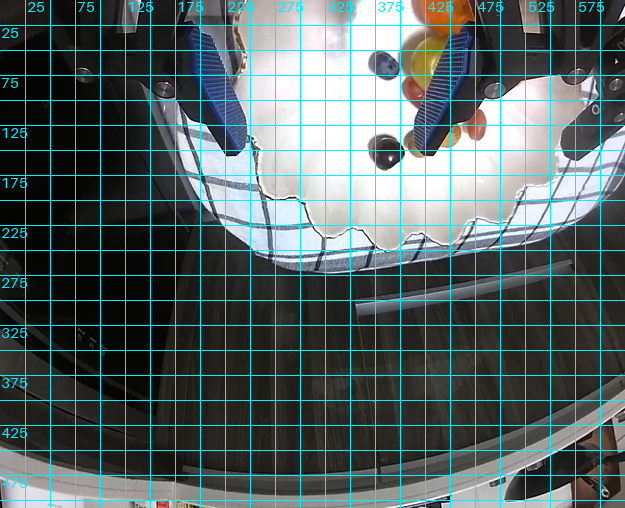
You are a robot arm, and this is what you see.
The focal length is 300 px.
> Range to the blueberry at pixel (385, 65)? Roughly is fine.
185 millimeters
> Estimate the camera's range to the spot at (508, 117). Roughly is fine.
219 millimeters
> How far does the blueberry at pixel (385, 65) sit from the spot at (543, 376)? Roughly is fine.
613 millimeters
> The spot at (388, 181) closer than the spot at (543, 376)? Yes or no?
yes
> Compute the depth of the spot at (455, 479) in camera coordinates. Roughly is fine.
353 millimeters
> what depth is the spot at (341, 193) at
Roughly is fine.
253 millimeters
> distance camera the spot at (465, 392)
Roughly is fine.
467 millimeters
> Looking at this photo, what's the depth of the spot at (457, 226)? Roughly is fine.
267 millimeters
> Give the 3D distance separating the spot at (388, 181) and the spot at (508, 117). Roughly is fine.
136 millimeters
